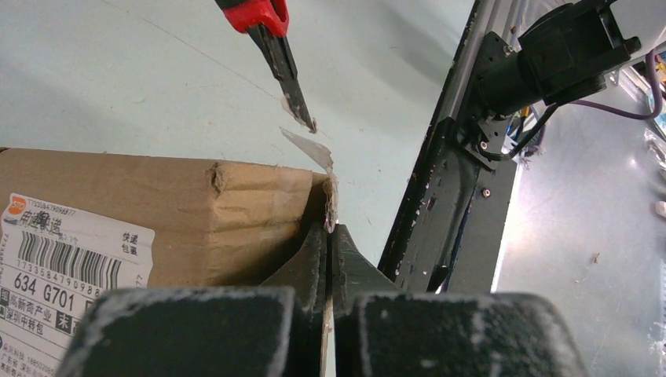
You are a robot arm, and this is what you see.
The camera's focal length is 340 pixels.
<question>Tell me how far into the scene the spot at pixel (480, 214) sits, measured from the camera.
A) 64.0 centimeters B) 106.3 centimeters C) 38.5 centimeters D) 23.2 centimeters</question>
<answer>C</answer>
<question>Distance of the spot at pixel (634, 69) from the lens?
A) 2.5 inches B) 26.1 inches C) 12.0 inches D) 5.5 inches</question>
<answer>B</answer>
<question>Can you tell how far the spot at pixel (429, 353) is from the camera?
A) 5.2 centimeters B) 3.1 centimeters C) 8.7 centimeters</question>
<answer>B</answer>
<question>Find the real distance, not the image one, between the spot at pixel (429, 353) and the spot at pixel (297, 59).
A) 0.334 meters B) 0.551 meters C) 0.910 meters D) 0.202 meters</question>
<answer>A</answer>
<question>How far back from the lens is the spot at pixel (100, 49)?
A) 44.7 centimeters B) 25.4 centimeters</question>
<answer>B</answer>
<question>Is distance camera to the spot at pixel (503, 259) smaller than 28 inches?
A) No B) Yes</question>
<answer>B</answer>
